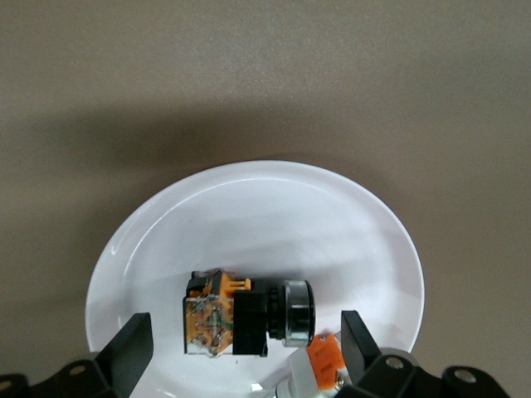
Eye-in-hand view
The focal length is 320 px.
At which pixel can you see the small white plate, and how far away, in cm? If it isn't there, say absent.
(249, 208), 17.2 centimeters

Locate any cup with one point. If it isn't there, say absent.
absent

Locate any orange switch with one point. If it isn't there, say absent.
(249, 320)

